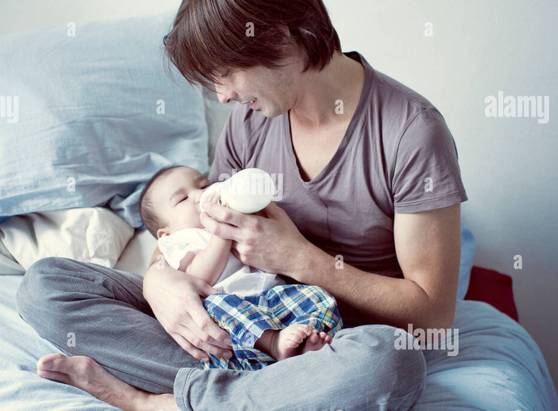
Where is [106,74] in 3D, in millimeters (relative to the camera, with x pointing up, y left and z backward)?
(338, 448, -1668)

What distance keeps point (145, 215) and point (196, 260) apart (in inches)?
13.0

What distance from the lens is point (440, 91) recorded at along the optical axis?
5.94 feet

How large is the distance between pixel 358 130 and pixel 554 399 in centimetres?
75

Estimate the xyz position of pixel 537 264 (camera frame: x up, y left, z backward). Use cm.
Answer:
(-17, -72, -185)

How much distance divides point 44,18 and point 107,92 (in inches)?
21.9

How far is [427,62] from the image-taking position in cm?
180

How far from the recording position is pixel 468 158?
6.03 ft

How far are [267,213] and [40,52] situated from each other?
848mm

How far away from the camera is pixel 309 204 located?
4.22ft

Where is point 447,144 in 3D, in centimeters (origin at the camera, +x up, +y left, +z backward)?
(11, -30, -118)

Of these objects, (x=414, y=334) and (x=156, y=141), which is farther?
(x=156, y=141)

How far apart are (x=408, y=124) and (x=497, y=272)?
784 mm

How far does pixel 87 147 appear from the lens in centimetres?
160

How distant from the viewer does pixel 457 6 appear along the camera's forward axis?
174cm

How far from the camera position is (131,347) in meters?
1.15

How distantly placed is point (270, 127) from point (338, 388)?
2.10 feet

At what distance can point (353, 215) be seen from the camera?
4.10 feet

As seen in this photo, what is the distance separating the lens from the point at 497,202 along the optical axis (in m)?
1.84

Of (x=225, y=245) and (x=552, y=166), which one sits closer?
(x=225, y=245)

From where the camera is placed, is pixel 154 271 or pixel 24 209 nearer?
pixel 154 271
